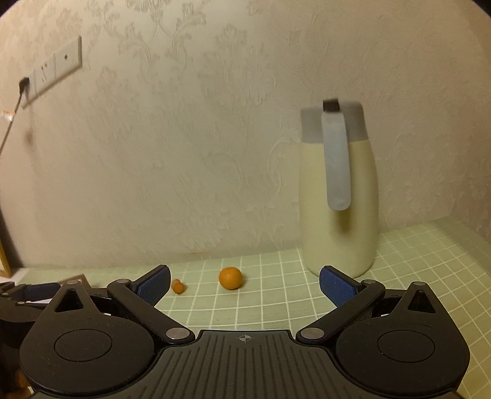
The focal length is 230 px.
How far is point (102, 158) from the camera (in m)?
0.412
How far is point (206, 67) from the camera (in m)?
0.348
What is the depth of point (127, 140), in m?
0.400
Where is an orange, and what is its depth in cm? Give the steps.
Location: (230, 276)
Opposite edges: (218, 280), (242, 275)
Size in the image = sqrt((242 - 218)**2 + (280 - 275)**2) = 25 px
True size ~ 4.0 cm
Distance = focal length * true size / size in the image = 230 * 4.0 / 25 = 36.8 cm
